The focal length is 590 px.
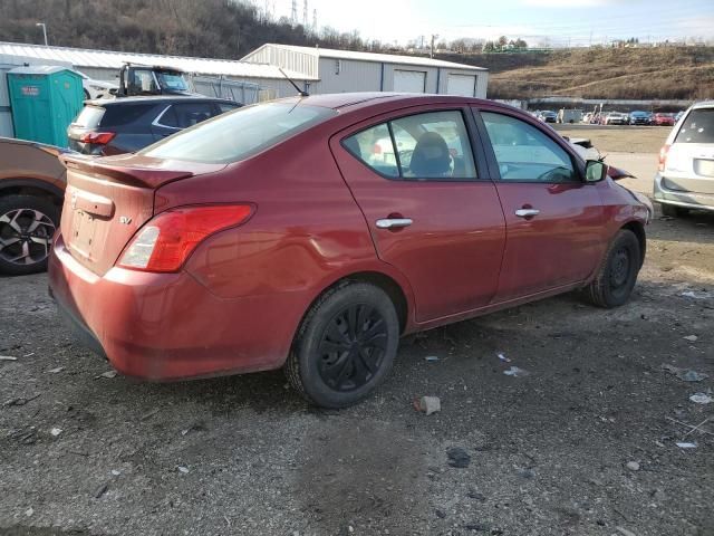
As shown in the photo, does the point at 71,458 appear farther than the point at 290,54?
No

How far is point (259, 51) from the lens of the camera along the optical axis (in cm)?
5556

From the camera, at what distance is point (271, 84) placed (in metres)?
41.2

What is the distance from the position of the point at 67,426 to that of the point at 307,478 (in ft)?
4.23

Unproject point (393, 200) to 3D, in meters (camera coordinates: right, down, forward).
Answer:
(0.19, -0.36, 3.18)

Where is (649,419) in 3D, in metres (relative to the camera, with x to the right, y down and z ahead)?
(1.60, 0.82, 3.23)

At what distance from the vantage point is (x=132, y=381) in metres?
3.45

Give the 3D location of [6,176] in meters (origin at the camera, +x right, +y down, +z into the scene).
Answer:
(-3.10, -0.80, 5.23)

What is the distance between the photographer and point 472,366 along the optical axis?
12.6 feet

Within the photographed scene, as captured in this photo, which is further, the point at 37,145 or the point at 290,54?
the point at 290,54

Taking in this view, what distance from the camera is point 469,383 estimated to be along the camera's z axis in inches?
142

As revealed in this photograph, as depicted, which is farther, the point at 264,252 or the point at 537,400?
the point at 537,400

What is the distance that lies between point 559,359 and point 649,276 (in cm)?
277

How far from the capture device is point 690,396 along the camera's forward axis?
3.50m

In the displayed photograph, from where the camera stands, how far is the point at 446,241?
3.42 m

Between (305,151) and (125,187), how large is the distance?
0.86m

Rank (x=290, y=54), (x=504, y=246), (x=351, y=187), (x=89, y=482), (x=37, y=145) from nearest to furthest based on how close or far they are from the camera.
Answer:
(x=89, y=482) → (x=351, y=187) → (x=504, y=246) → (x=37, y=145) → (x=290, y=54)

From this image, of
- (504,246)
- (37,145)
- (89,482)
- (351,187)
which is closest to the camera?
(89,482)

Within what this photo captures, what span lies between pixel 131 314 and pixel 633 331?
3693 millimetres

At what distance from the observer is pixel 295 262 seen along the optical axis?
281 centimetres

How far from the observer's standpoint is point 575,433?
10.1 feet

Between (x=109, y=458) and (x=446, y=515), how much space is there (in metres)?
1.55

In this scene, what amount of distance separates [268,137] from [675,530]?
2568 mm
